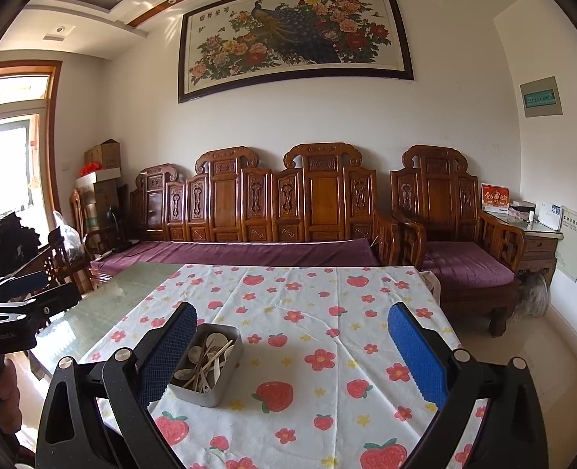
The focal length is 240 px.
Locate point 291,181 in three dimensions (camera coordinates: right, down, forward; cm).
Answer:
(2.3, -35.6, 157.0)

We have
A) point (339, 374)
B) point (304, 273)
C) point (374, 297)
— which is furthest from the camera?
point (304, 273)

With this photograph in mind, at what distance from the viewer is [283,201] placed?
159.0 cm

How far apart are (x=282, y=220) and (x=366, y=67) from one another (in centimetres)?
125.0

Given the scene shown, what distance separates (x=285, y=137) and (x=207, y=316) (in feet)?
4.29

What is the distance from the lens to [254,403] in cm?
37.3

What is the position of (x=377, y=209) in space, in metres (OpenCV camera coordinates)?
(0.554, -0.157, 1.405)

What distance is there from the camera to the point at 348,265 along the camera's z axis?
1.17 meters

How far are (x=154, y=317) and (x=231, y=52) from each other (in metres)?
1.84

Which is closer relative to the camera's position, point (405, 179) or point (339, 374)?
point (339, 374)

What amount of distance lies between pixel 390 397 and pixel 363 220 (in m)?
1.24

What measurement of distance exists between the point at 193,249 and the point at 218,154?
2.355 feet

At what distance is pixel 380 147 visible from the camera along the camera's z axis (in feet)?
4.73

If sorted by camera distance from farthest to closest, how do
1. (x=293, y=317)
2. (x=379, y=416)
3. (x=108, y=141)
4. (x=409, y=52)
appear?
(x=108, y=141) > (x=409, y=52) > (x=293, y=317) > (x=379, y=416)

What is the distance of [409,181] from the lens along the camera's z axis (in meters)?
1.41

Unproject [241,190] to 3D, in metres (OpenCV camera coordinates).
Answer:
(-0.335, -0.309, 1.639)

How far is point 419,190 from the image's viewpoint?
1.39m

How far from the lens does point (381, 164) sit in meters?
1.47

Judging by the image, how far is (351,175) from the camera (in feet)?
4.85

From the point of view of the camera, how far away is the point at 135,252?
60.91 inches

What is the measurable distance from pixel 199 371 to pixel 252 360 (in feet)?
0.42

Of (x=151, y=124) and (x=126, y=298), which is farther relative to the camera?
(x=151, y=124)

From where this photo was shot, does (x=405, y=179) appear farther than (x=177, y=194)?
No
